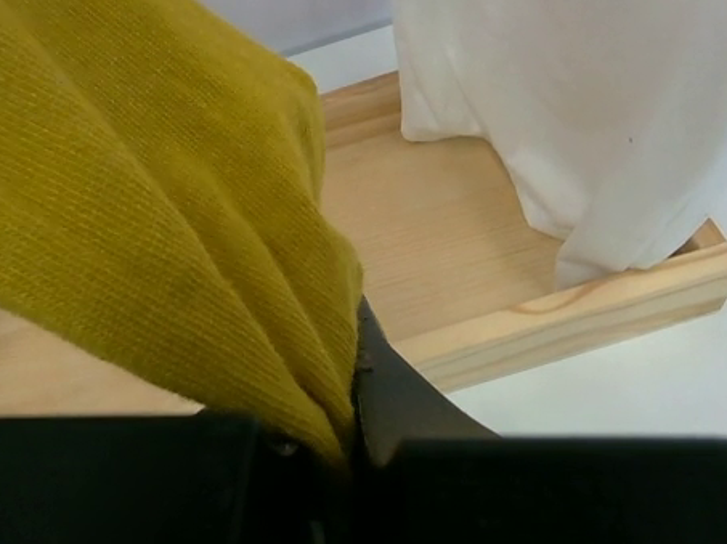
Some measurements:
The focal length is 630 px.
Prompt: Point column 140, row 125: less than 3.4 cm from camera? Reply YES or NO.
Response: NO.

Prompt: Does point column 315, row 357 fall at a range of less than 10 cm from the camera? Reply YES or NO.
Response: YES.

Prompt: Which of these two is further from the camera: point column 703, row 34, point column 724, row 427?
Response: point column 724, row 427

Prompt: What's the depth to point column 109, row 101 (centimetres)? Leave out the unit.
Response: 7.2

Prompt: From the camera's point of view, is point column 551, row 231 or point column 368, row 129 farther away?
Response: point column 368, row 129

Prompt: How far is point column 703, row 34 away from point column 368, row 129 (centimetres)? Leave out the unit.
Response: 30.5

